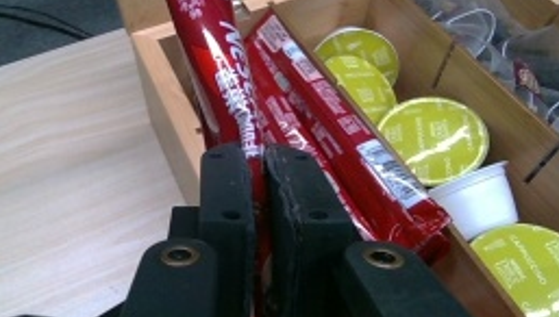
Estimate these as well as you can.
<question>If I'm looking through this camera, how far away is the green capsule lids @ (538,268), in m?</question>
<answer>~0.206 m</answer>
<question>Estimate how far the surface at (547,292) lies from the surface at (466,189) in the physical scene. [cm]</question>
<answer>~5.0 cm</answer>
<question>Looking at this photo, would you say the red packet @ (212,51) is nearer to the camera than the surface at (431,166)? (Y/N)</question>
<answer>Y</answer>
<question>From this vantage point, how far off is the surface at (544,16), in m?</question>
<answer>~0.275 m</answer>
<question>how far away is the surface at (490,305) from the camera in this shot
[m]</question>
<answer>~0.180 m</answer>
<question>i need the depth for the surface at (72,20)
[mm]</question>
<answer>~1281 mm</answer>
